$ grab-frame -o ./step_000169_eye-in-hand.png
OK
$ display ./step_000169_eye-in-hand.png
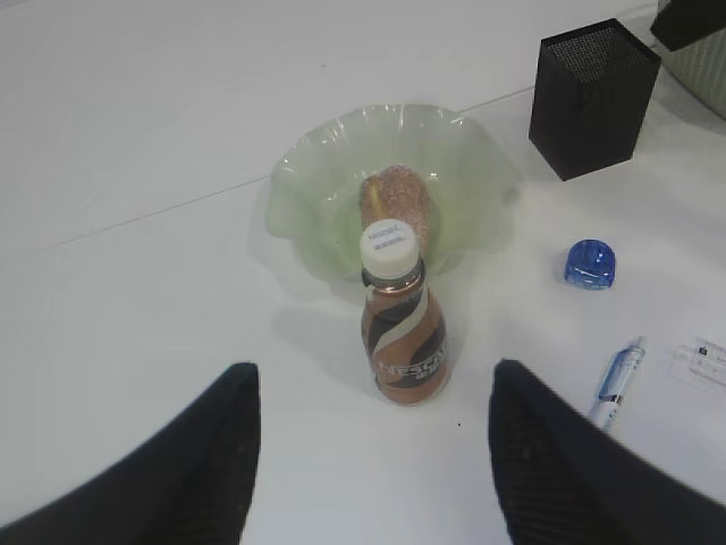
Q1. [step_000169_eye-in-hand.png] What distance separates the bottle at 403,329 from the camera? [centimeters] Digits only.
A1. 33.7

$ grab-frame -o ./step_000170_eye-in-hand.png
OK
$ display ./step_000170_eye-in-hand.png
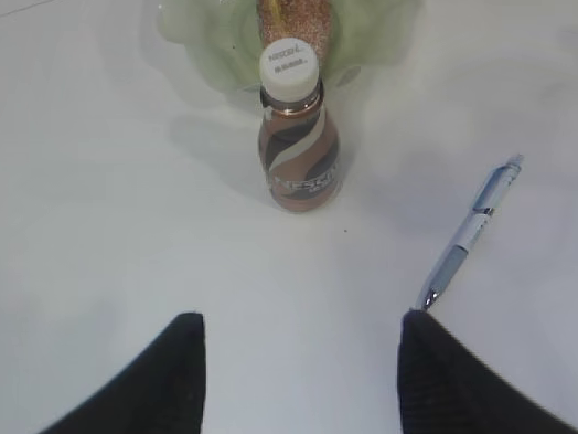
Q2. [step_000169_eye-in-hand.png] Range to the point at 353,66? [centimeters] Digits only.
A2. 69.4

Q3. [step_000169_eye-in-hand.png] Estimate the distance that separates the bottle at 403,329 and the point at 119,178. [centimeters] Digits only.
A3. 43.1

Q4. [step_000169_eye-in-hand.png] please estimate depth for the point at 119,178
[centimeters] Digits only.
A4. 62.3

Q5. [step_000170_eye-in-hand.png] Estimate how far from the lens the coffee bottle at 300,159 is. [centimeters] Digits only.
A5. 35.0

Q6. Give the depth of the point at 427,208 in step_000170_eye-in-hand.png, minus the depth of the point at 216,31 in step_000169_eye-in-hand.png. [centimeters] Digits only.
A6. -36.3

